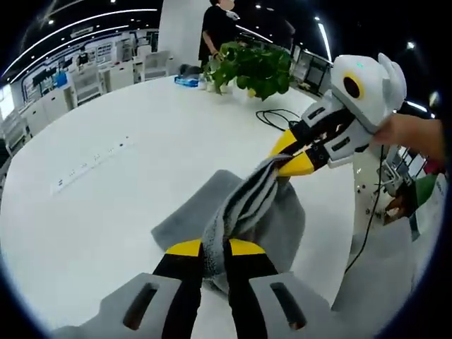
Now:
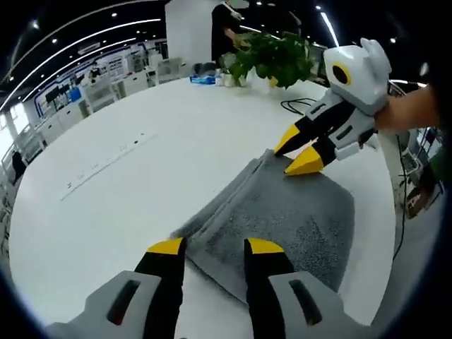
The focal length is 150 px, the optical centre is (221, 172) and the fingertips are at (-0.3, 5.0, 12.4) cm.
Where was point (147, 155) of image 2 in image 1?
[132, 158]
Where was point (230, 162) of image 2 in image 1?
[203, 171]
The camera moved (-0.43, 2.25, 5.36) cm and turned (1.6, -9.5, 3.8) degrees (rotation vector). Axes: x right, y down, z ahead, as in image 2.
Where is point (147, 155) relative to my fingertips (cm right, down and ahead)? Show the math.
Same point in image 1: (132, 158)
Lens distortion: too large to triangulate
Estimated depth ≈ 27.0 cm
Right of the camera ≈ -14.8 cm
Down from the camera ≈ -3.4 cm
From the fingertips = (right, down, depth) − fingertips = (-14.8, -3.4, 27.0) − (-0.3, 5.0, 12.4) = (-14.5, -8.4, 14.6) cm
Between the fingers? no
